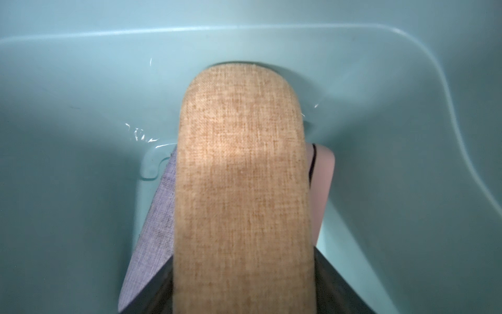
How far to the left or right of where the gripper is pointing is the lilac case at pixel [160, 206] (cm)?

Estimate: 7.2 centimetres left.

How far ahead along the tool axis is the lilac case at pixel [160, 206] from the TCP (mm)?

48 millimetres ahead.

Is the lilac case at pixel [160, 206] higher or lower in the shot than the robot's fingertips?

The lilac case at pixel [160, 206] is higher in the shot.

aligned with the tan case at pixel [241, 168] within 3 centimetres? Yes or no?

No.

